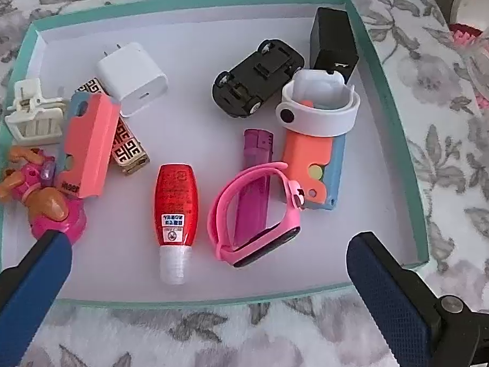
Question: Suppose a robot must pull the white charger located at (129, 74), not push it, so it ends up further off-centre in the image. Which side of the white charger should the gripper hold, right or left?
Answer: left

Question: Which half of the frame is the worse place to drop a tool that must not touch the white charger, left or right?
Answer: left

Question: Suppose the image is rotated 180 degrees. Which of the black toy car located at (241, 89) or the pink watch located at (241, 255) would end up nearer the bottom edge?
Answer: the black toy car

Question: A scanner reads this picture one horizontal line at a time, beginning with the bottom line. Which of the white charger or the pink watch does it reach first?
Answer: the pink watch

